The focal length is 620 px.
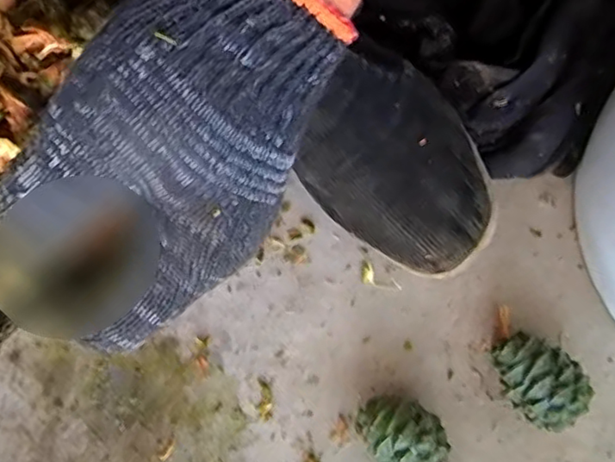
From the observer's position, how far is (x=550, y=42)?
375mm

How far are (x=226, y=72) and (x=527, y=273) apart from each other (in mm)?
267

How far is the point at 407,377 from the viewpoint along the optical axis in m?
0.364

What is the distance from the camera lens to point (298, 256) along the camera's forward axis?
38.3cm

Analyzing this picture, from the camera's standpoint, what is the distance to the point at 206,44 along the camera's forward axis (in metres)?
0.172

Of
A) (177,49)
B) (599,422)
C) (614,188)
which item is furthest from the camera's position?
(599,422)

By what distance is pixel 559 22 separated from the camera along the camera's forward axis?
375 mm

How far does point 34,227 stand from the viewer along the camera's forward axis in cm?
18.1

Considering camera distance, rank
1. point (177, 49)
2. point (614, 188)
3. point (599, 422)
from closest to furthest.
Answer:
point (177, 49) < point (614, 188) < point (599, 422)

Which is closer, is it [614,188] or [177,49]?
[177,49]

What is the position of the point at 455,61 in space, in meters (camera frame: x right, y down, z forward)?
(0.093, -0.106, 0.390)

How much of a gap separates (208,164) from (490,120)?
0.838ft

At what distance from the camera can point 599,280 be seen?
36.9 centimetres

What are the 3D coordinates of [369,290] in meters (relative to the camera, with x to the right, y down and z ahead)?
(0.038, 0.037, 0.378)

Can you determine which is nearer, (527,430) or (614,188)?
(614,188)

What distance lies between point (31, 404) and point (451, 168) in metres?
0.283

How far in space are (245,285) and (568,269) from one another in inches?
7.75

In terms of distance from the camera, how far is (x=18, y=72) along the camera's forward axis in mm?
397

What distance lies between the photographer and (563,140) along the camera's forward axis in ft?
1.239

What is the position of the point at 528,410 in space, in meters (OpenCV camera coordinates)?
(0.117, 0.095, 0.328)

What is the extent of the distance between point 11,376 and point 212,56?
28.2 cm

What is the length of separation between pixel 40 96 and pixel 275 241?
0.588 feet

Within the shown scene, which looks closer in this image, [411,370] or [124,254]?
[124,254]
